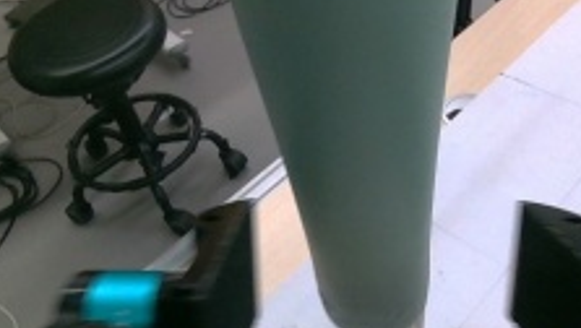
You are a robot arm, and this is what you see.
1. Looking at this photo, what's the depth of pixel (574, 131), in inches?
approx. 20.1 in
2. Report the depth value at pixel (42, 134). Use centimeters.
approx. 170.5 cm
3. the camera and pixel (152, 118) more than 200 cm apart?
no
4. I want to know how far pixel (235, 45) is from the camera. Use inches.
approx. 72.8 in
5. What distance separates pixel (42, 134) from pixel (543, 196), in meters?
approx. 1.552 m
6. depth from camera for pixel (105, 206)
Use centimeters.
approx. 145.9 cm
